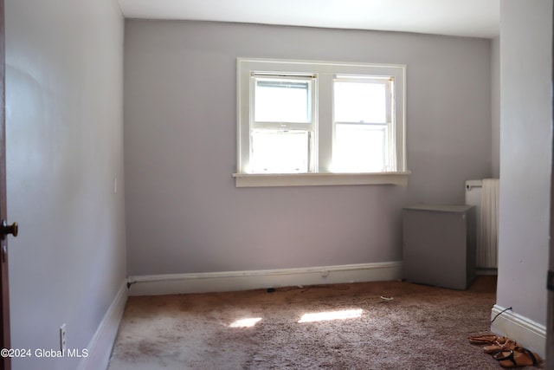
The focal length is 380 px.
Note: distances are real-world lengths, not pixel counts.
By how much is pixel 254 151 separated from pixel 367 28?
157cm

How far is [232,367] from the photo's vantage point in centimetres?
205

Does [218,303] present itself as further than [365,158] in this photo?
No

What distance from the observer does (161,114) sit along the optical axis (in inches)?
129

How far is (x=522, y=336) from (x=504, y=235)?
0.60 m

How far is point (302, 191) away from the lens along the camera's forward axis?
138 inches

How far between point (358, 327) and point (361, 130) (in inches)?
74.1

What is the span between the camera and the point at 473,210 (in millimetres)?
3518

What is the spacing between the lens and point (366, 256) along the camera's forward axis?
366 cm

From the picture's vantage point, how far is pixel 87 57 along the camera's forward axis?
2000mm

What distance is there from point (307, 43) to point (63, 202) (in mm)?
2636

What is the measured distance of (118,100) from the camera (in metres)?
2.96

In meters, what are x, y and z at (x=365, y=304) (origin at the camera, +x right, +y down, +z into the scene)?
(0.71, 0.96, 3.02)

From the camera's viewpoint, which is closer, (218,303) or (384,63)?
(218,303)

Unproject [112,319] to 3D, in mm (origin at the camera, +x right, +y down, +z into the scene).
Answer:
(-1083, 881, 2469)

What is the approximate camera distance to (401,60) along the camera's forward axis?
367cm

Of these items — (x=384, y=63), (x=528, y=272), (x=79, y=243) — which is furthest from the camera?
(x=384, y=63)

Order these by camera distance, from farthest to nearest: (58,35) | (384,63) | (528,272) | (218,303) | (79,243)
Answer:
(384,63) → (218,303) → (528,272) → (79,243) → (58,35)

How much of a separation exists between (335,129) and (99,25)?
2132 mm

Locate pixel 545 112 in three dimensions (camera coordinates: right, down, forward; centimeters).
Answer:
(148, -40, 207)

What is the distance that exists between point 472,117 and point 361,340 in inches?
104

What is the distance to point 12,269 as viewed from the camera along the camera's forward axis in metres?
1.12

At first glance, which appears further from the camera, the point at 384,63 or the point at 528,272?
the point at 384,63
